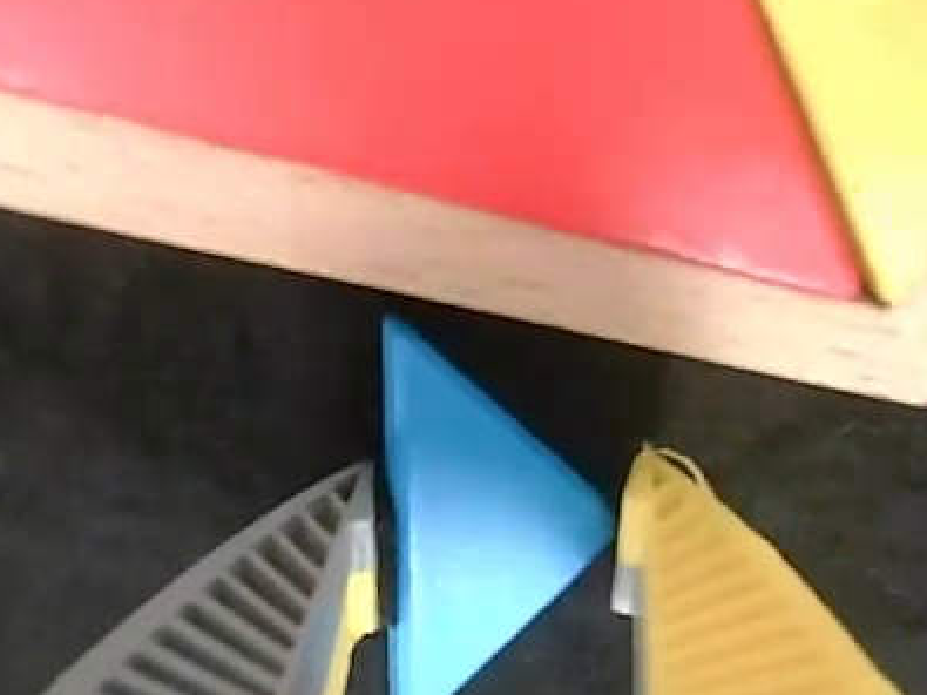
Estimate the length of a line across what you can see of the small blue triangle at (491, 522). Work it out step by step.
Real span ≈ 2.4 cm
Opposite edges: (395, 527), (610, 516)
Span in pixels = √((610 − 395)² + (527 − 516)²) = 215 px
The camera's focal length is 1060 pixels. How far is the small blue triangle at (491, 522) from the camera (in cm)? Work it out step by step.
Distance from the camera = focal length × real span ÷ span in pixels = 1060 × 2.4 ÷ 215 = 11.8 cm
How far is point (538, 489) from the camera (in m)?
0.114
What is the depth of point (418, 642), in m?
0.117
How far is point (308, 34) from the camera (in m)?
0.098
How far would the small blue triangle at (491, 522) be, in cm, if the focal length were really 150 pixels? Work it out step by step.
Distance from the camera = focal length × real span ÷ span in pixels = 150 × 2.4 ÷ 215 = 1.7 cm
